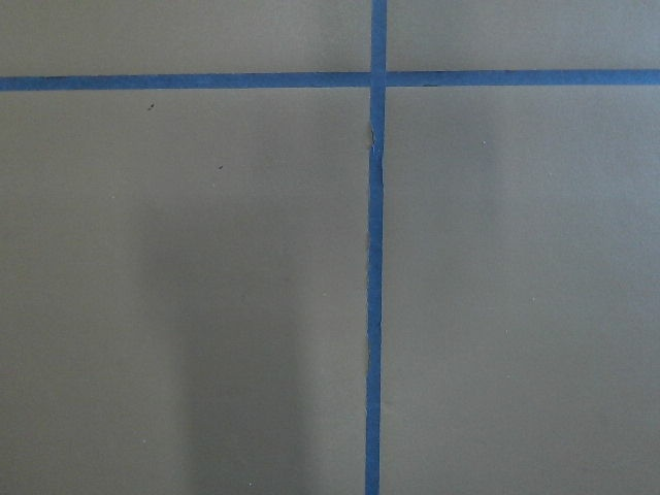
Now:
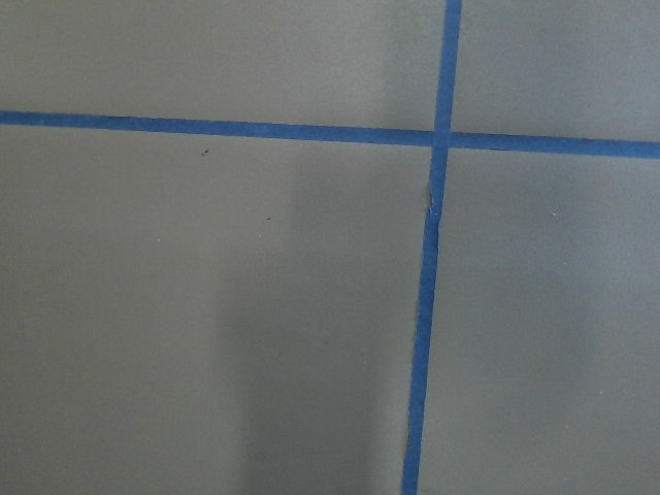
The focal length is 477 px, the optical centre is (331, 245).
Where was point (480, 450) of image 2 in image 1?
[432, 360]
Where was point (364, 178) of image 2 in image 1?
[309, 122]
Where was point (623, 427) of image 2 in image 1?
[554, 326]
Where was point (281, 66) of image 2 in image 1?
[218, 16]
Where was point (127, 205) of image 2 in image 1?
[77, 166]
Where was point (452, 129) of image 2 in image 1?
[387, 69]
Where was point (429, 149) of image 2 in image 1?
[367, 89]
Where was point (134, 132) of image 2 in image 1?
[76, 91]
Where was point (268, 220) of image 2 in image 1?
[220, 169]
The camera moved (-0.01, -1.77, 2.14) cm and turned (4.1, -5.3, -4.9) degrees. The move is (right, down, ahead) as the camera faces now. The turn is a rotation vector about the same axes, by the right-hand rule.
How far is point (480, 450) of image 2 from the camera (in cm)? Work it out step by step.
Match in image 1: (432, 360)
Lens distortion: small
With the camera's turn undone = (432, 360) rotated by (-4.1, 5.3, 4.9) degrees = (470, 411)
Disparity in y = 411 - 450 = -39 px
Pixels from centre = 411 - 245 = 166 px
Depth = (focal length * move down - pixels from centre * move ahead) / disparity = (477 * (-1.77) - 166 * 2.14) / (-39) = (-844.29 - 355.24) / (-39) = -1199.53 / (-39) = 30.8 cm
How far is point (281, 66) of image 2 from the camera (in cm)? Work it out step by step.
Match in image 1: (218, 16)
Lens distortion: small
With the camera's turn undone = (218, 16) rotated by (-4.1, 5.3, 4.9) degrees = (284, 53)
Disparity in y = 53 - 66 = -13 px
Pixels from centre = 53 - 245 = -192 px
Depth = (focal length * move down - pixels from centre * move ahead) / disparity = (477 * (-1.77) - (-192) * 2.14) / (-13) = (-844.29 - (-410.88)) / (-13) = -433.41 / (-13) = 33.3 cm
